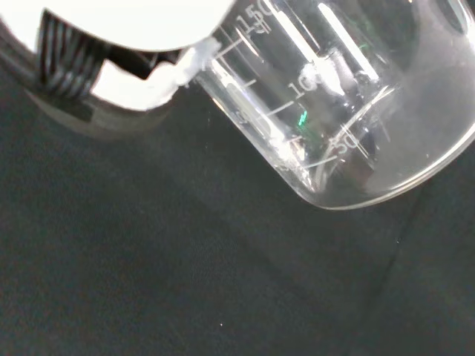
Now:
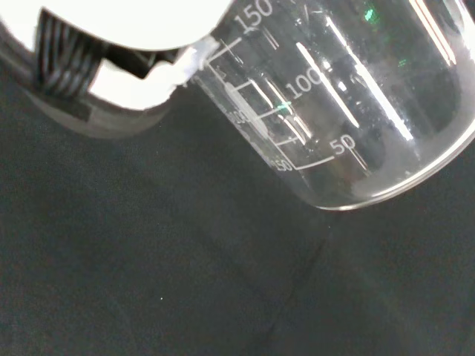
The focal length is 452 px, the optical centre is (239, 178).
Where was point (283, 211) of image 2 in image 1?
[344, 226]
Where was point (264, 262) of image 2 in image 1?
[328, 282]
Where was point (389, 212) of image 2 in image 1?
[464, 222]
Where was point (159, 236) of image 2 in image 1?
[213, 258]
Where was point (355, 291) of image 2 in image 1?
[436, 311]
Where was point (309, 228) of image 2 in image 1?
[375, 243]
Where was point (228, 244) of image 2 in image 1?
[287, 264]
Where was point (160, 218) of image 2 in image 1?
[213, 239]
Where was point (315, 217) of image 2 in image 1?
[380, 231]
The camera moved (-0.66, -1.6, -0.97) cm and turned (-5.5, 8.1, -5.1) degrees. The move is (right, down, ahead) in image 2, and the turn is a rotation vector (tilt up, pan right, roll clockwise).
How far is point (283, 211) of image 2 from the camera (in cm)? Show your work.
Same point in image 1: (344, 226)
Lens distortion: small
Without the rotation = (344, 226) rotated by (5.5, -8.1, 5.1) degrees = (275, 188)
Disparity in y = 188 - 211 = -23 px
Pixels from centre = 188 - 178 = 10 px
Depth = (focal length * move down - pixels from centre * move ahead) / disparity = (452 * (-1.6) - 10 * (-0.97)) / (-23) = (-723.2 - (-9.7)) / (-23) = -713.5 / (-23) = 31.0 cm
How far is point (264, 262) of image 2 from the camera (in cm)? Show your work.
Same point in image 1: (328, 282)
Lens distortion: small
Without the rotation = (328, 282) rotated by (5.5, -8.1, 5.1) degrees = (255, 240)
Disparity in y = 240 - 262 = -22 px
Pixels from centre = 240 - 178 = 62 px
Depth = (focal length * move down - pixels from centre * move ahead) / disparity = (452 * (-1.6) - 62 * (-0.97)) / (-22) = (-723.2 - (-60.14)) / (-22) = -663.06 / (-22) = 30.1 cm
